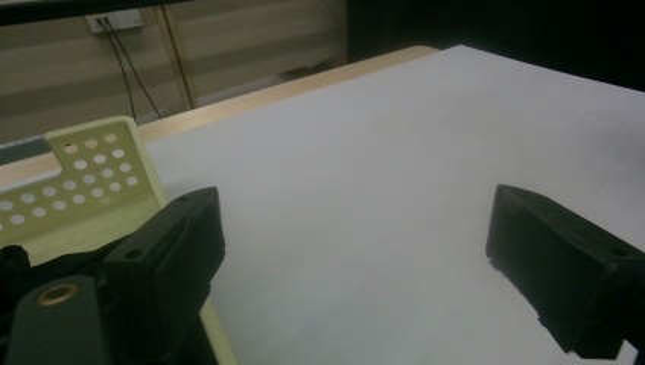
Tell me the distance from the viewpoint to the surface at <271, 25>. Maybe 155.7 cm.
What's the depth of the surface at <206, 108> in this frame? 52.3 cm.
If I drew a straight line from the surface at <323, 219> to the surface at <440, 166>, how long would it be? Roughly 14.6 cm in a straight line.
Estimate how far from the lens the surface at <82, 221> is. 29.5 cm, roughly.
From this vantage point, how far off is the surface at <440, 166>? It's 34.9 cm away.
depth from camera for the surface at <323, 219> That's 29.1 cm.
